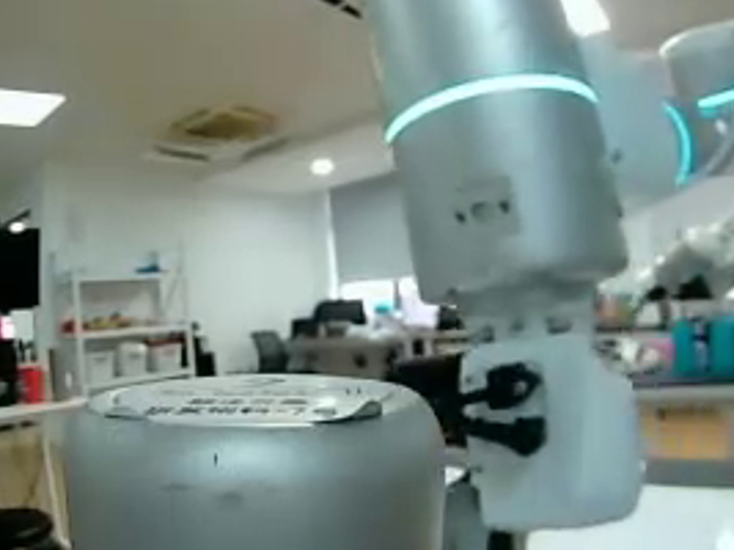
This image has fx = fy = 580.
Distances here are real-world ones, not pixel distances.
Question: What's the straight distance from the point at (553,493) over to the point at (350,202)?
Answer: ~612 centimetres.

Question: What's the straight distance from the point at (309,191) over to the point at (421,100)?
Answer: ~620 centimetres.

Question: What's the straight distance from the point at (67,323) over to the point at (628,28)?
Answer: ~487 centimetres.

Question: Compare the depth of the point at (628,28) and the point at (67,323). Which is farther?
Answer: The point at (67,323).

